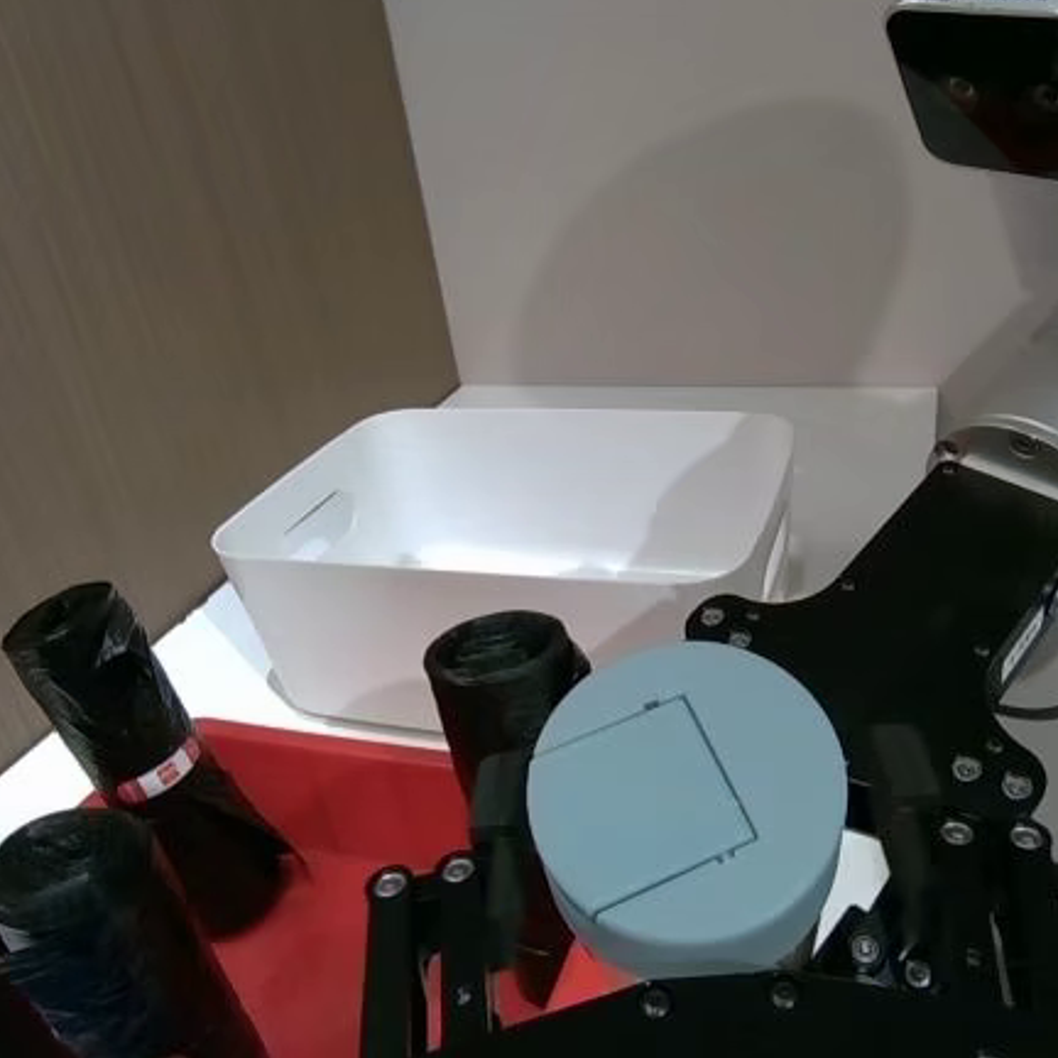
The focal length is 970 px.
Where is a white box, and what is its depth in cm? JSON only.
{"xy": [429, 520], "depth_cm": 68.0}
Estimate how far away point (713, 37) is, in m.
0.817
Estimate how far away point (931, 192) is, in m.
0.832
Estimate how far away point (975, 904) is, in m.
0.148
